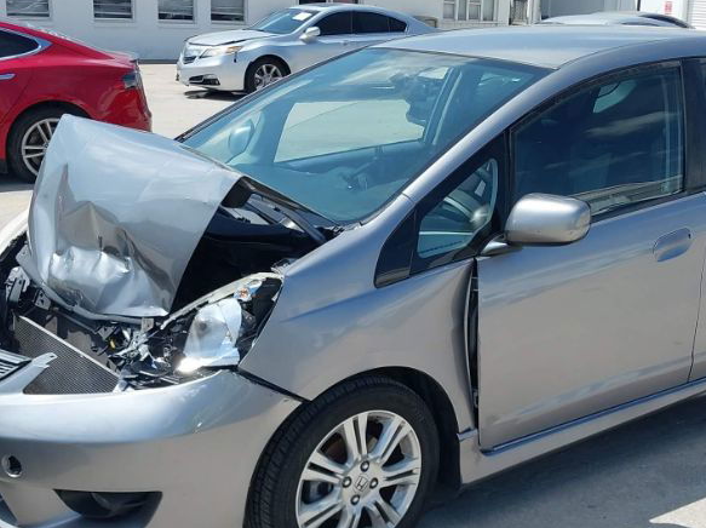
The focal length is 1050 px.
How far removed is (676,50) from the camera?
14.1ft

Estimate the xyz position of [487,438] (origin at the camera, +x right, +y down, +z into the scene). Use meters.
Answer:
(0.48, 0.62, 3.68)

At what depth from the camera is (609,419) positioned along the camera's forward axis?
4.04m

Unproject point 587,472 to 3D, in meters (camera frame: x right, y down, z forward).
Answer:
(0.97, 0.86, 4.27)

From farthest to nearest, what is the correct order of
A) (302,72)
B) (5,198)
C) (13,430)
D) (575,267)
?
(5,198) > (302,72) > (575,267) > (13,430)

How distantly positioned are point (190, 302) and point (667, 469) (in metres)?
2.15

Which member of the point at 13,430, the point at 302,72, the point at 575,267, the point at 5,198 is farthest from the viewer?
the point at 5,198

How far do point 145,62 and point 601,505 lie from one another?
23562 millimetres

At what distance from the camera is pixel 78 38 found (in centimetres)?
2587

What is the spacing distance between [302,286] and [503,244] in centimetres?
75

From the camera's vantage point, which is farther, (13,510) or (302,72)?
(302,72)

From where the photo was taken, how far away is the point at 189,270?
3.56 metres

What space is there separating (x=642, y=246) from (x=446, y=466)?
113cm

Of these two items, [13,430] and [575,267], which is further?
[575,267]

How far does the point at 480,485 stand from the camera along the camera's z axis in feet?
13.7

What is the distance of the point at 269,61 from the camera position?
17158 mm

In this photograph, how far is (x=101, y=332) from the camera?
3.48 meters

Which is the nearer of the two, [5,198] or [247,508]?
[247,508]

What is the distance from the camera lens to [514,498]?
406cm

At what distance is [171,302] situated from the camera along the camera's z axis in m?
3.41

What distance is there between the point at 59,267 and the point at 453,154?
1.43 metres

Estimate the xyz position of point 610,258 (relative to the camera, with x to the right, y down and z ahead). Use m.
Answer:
(0.96, -0.02, 3.85)

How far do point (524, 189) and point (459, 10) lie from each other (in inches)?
1169
